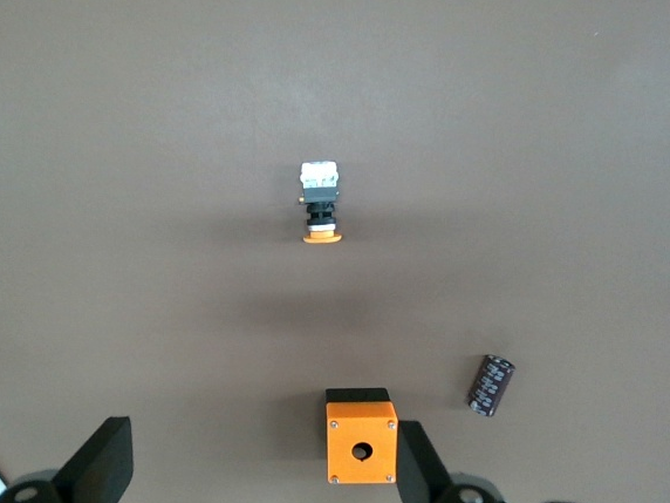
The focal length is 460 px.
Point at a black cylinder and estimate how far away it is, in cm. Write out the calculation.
Location: (493, 385)
Edges: (476, 412), (501, 358)
Size in pixels = √((501 − 476)² + (412 − 358)²) = 60 px
Physical size ≈ 6.6 cm
Distance = focal length × physical size / size in pixels = 460 × 6.6 / 60 = 50.6 cm
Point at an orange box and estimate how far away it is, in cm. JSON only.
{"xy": [361, 451], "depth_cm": 47.9}
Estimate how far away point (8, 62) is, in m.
0.444
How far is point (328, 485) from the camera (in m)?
0.554
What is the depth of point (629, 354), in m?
0.503
